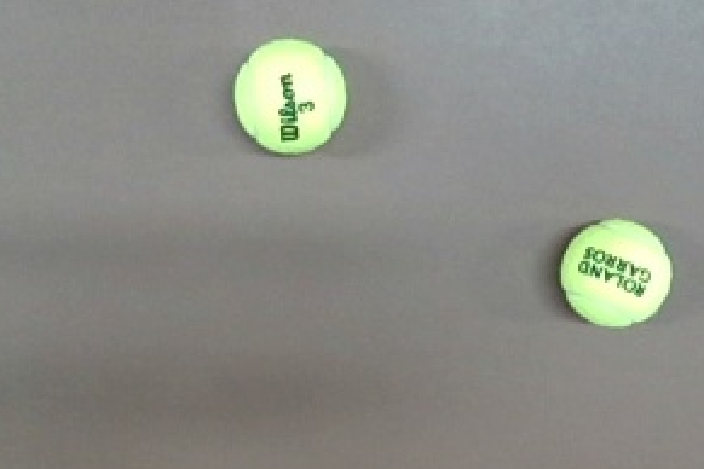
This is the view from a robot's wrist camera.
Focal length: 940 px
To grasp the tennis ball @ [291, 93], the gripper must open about 6.5 cm.
